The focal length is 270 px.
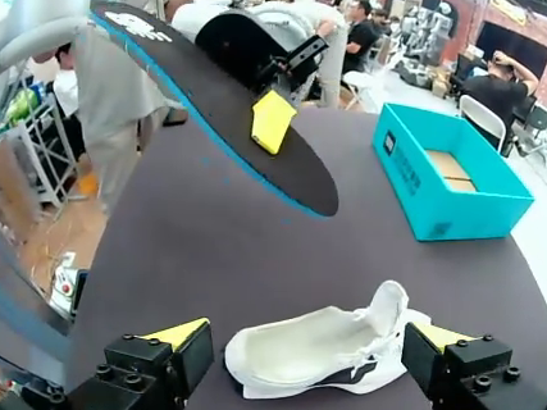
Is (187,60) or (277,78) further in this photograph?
(277,78)

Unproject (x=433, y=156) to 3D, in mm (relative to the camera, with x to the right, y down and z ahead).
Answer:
(484, -158, 714)

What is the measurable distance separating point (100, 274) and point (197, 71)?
0.420 meters

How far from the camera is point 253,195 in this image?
1.850 ft

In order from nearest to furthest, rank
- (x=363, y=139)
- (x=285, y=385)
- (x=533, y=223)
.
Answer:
(x=285, y=385), (x=363, y=139), (x=533, y=223)

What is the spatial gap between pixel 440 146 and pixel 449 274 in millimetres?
487

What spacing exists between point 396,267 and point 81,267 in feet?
5.164

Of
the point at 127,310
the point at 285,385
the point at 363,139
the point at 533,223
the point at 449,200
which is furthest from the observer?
the point at 533,223

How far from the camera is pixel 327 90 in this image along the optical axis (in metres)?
2.299

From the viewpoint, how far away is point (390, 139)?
2.008ft

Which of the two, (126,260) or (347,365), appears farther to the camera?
(126,260)

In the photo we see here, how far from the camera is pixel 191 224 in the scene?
503 millimetres

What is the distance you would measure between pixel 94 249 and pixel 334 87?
228.6cm

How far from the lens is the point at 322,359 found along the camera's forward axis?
25.9 centimetres

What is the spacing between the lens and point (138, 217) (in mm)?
514

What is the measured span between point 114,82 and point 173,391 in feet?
2.930

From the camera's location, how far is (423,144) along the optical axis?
732mm

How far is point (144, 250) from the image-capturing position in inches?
17.99

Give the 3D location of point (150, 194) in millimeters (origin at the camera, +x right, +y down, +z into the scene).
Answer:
(-278, -28, 563)

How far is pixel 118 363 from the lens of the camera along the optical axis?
63 mm

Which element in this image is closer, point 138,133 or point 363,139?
point 363,139

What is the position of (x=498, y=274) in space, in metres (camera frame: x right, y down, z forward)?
(0.483, 0.144, 0.417)

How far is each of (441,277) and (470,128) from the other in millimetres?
504
